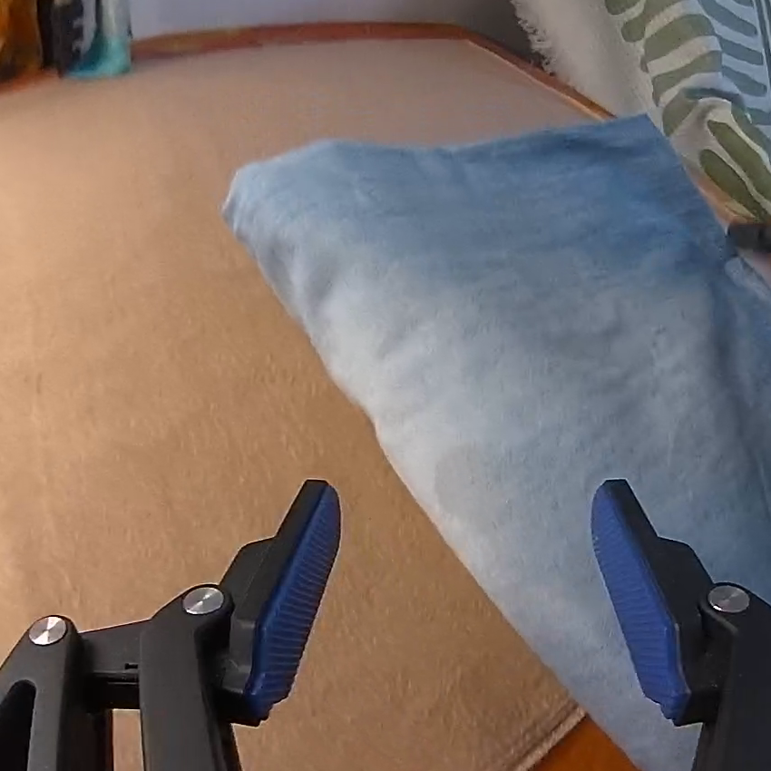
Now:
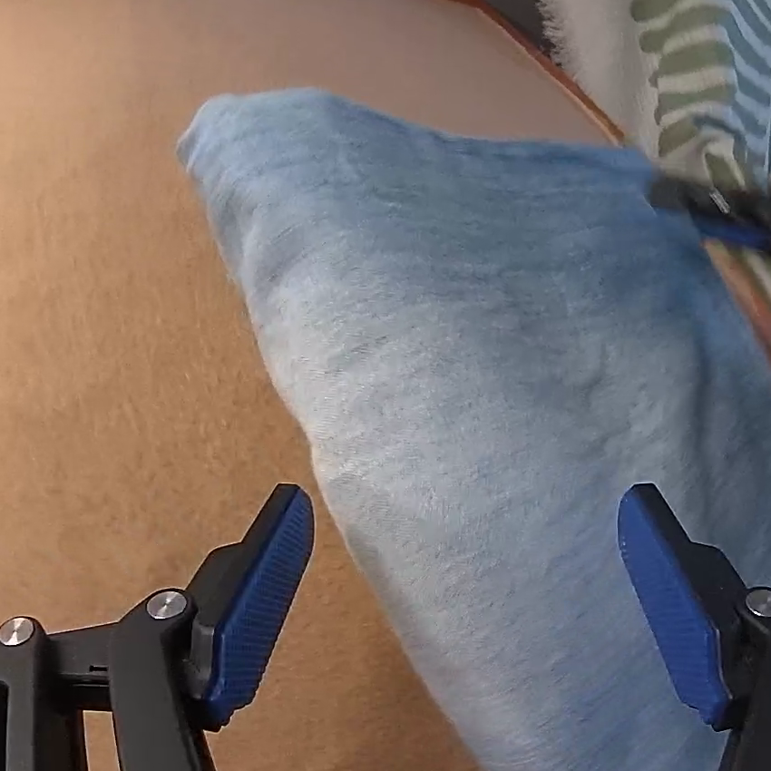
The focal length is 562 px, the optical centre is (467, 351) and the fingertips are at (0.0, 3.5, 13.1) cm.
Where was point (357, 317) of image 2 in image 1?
[392, 311]
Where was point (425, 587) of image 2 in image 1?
[482, 515]
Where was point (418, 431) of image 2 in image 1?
[456, 388]
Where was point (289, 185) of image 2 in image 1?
[319, 222]
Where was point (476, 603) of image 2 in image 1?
[527, 518]
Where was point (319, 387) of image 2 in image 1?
[371, 372]
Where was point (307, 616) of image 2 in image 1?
[393, 572]
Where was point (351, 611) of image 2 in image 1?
[430, 560]
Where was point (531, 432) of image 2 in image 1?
[554, 376]
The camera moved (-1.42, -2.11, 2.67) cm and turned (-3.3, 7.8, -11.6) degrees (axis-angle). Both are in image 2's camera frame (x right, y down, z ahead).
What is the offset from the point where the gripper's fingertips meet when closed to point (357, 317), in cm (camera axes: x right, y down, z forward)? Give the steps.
Match in image 1: (392, 311)
Lens distortion: small
Without the rotation = (392, 311) rotated by (3.3, -7.8, 11.6) degrees = (325, 254)
Parallax in y = 254 - 317 = -63 px
Pixels from centre = 254 - 351 = -97 px
Depth = (focal length * move down - pixels from centre * move ahead) / parallax = (562 * (-2.11) - (-97) * 2.67) / (-63) = (-1185.82 - (-258.99)) / (-63) = -926.83 / (-63) = 14.7 cm
Right of the camera = (x - centre x) * depth / focal length = (357 - 467) * 14.7 / 562 = -2.9 cm
Down from the camera = (y - centre y) * depth / focal length = (317 - 351) * 14.7 / 562 = -0.9 cm
From the fingertips = (right, down, depth) - fingertips = (-2.9, -0.9, 14.7) - (0.0, 3.5, 13.1) = (-2.9, -4.4, 1.6) cm
If I closed now, would that point be between the fingertips? no
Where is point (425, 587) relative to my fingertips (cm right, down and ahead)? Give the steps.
Match in image 1: (482, 515)
Lens distortion: too large to triangulate
Estimated depth ≈ 11.9 cm
Right of the camera ≈ -0.9 cm
Down from the camera ≈ 5.3 cm
From the fingertips = (right, down, depth) - fingertips = (-0.9, 5.3, 11.9) - (0.0, 3.5, 13.1) = (-0.9, 1.8, -1.2) cm
If I closed now, would that point be between the fingertips? maybe
